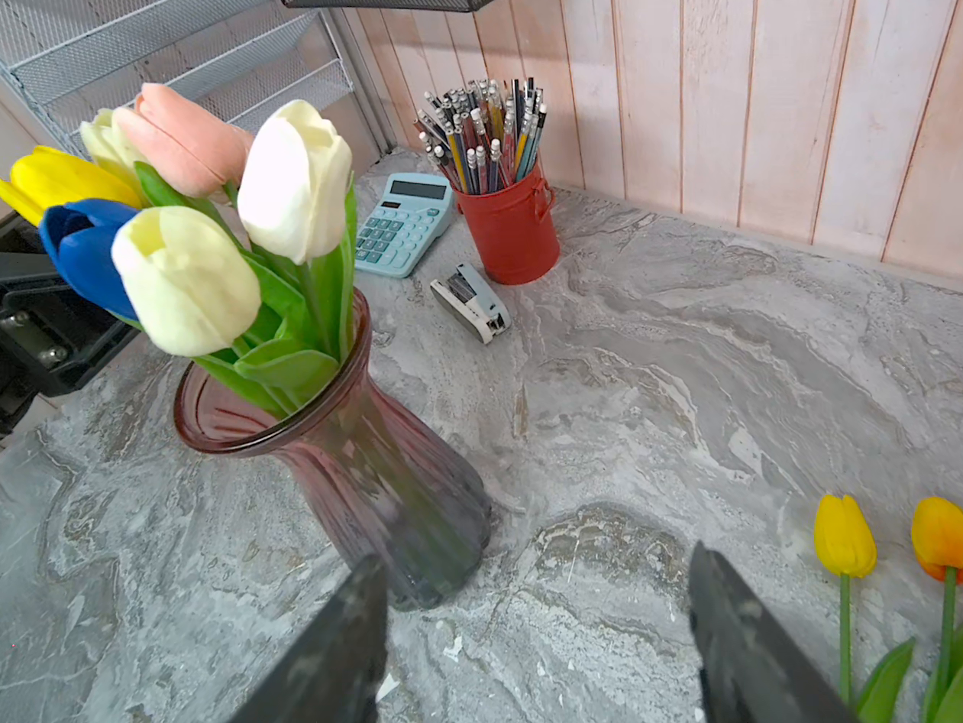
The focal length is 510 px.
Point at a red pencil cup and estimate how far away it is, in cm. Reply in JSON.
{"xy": [510, 225], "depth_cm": 52.5}
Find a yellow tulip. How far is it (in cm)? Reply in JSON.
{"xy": [52, 176], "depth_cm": 19.7}
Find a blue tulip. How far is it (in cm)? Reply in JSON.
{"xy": [93, 231], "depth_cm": 18.1}
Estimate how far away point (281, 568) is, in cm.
41.3
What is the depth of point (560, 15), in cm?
57.7
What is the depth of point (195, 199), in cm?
22.3
